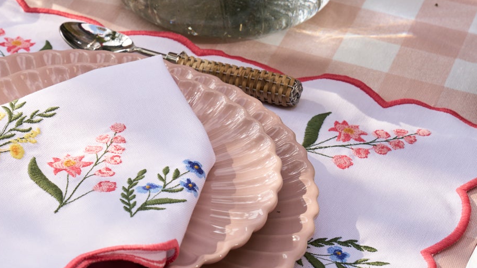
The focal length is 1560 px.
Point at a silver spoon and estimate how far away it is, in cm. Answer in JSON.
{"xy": [223, 71], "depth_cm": 99.9}
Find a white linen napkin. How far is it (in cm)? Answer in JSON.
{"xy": [60, 184], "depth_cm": 86.9}
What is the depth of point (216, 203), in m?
0.884
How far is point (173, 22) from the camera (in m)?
1.060
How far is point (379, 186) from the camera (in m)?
0.936
